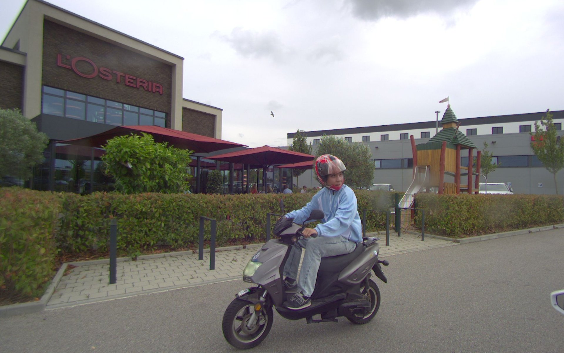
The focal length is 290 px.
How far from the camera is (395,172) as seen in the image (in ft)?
116

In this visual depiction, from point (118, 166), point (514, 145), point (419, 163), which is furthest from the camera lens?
point (514, 145)

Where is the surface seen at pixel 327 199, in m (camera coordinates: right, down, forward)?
(0.47, 0.22, 3.13)

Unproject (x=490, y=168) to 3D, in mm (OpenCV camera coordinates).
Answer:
(21962, -976, 30792)

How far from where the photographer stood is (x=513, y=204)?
9992mm

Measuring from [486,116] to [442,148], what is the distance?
54741 mm

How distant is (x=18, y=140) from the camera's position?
7323 mm

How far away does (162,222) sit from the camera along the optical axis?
5931mm

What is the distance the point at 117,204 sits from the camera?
5268 mm

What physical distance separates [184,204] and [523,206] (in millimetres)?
10965

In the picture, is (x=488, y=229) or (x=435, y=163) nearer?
(x=488, y=229)

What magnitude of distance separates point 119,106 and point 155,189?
1312 cm

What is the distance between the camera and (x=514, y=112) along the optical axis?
176ft

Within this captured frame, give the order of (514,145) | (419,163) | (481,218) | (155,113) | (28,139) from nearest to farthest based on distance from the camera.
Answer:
(28,139)
(481,218)
(419,163)
(155,113)
(514,145)

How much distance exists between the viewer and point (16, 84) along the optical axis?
13339 mm

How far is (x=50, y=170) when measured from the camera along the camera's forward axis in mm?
11011

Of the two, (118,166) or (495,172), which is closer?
(118,166)

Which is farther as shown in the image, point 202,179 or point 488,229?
point 202,179

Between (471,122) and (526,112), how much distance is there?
8.60m

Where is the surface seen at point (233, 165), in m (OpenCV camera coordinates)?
(-3.74, -0.93, 21.33)

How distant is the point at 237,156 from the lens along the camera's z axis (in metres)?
15.5

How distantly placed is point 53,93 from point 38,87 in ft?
2.32

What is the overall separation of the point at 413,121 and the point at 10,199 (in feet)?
221
